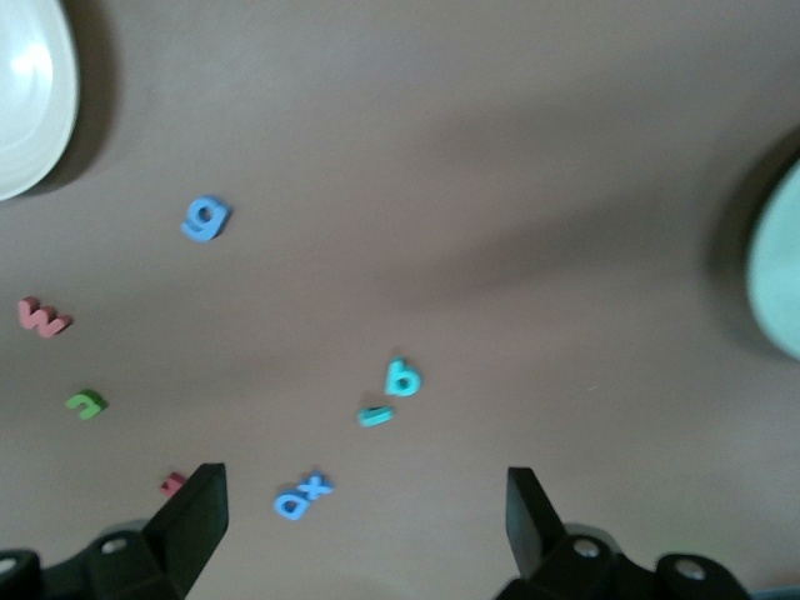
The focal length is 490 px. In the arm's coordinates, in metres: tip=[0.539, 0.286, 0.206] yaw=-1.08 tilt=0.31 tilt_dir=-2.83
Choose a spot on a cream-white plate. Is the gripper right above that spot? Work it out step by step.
Cream-white plate: pixel (38, 49)
Going straight down, the gripper lands at: (400, 266)
Gap right in the image: about -0.217 m
Gap up in the image: about 0.144 m
Image right, in the arm's axes = (cos(yaw), sin(yaw)) = (cos(-1.08), sin(-1.08)) = (0.471, -0.882)
Image up, in the arm's axes = (-sin(yaw), cos(yaw)) = (0.882, 0.471)
Move = gap right * image right + gap up * image up = -0.217 * (0.471, -0.882) + 0.144 * (0.882, 0.471) = (0.025, 0.259) m
Goal = tip + move = (0.539, 0.286) + (0.025, 0.259) = (0.564, 0.545) m
Length of the move = sqrt(0.025^2 + 0.259^2) = 0.260 m
Lined up (within 0.02 m)? 0.260 >= 0.02, so no
